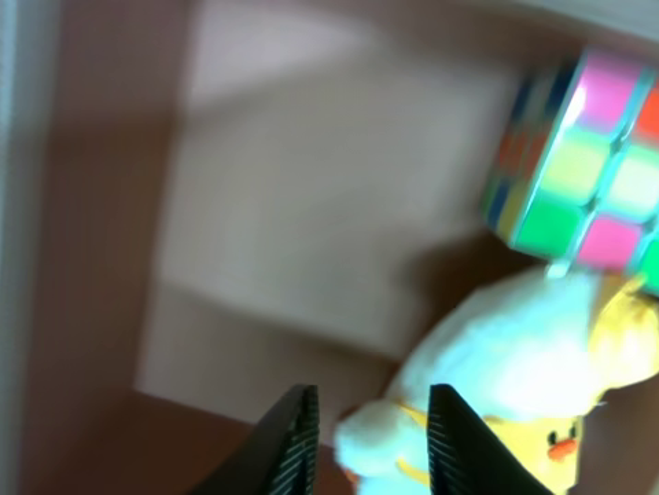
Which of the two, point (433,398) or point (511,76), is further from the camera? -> point (511,76)
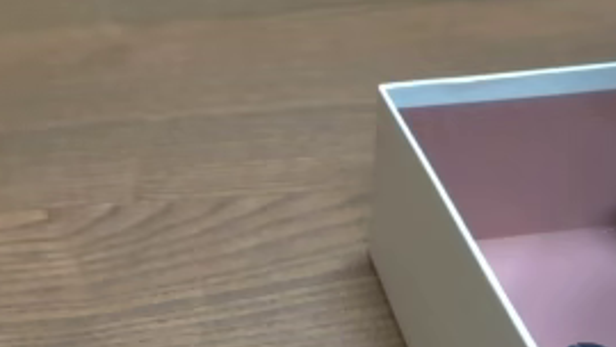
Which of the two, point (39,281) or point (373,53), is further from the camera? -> point (373,53)
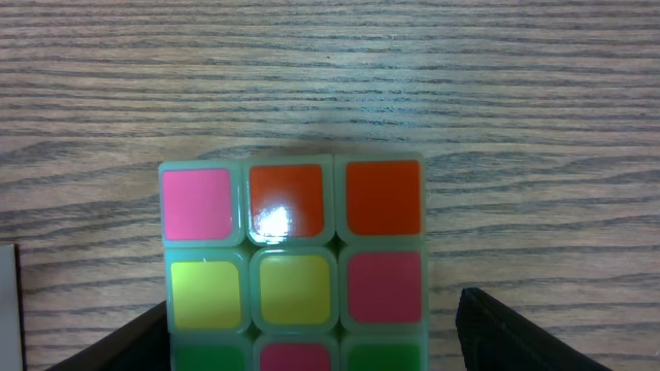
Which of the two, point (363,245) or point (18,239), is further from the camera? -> point (18,239)
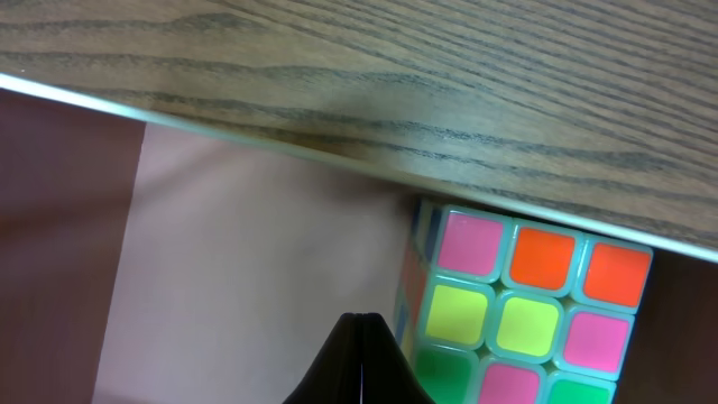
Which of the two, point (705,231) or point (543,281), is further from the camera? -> point (705,231)
